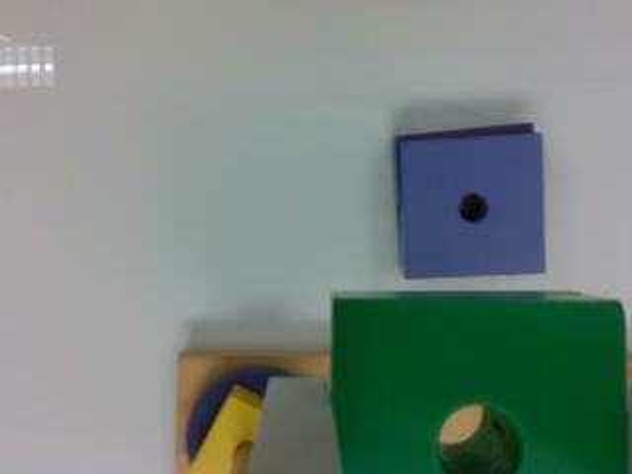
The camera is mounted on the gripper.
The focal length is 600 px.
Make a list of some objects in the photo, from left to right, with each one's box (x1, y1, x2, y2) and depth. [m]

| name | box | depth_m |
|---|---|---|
| wooden board | [176, 352, 332, 474] | 0.361 |
| dark blue disc | [186, 365, 288, 462] | 0.343 |
| yellow block | [190, 385, 263, 474] | 0.322 |
| blue square block | [395, 124, 545, 278] | 0.350 |

